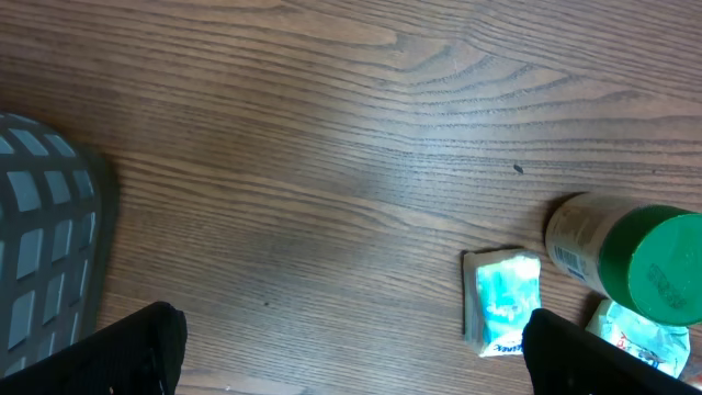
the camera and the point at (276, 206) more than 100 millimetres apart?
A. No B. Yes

B

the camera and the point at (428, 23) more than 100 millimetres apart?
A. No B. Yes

B

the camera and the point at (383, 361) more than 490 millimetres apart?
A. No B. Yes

A

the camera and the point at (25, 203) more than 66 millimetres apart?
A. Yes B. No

A

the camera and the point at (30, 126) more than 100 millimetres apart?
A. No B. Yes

B

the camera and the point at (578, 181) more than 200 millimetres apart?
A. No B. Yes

B

